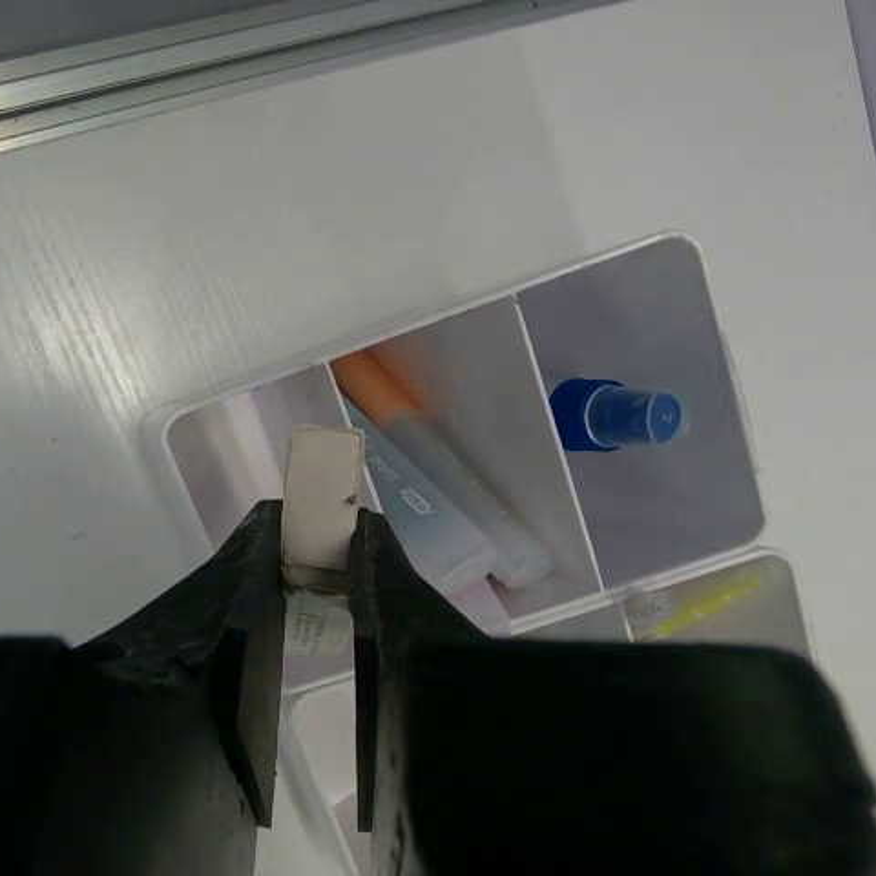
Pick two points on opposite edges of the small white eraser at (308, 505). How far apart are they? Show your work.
Physical size: about 1.3 cm
Opposite edges: (283, 503), (355, 510)
Apparent size = sqrt((355 - 283)^2 + (510 - 503)^2) = 72 px
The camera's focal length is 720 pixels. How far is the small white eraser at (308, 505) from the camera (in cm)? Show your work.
Depth = focal length * physical size / apparent size = 720 * 1.3 / 72 = 13.0 cm
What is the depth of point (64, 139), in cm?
25.5
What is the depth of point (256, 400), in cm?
28.1
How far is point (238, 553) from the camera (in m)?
0.112
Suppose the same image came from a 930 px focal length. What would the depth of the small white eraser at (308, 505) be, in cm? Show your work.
Depth = focal length * physical size / apparent size = 930 * 1.3 / 72 = 16.8 cm
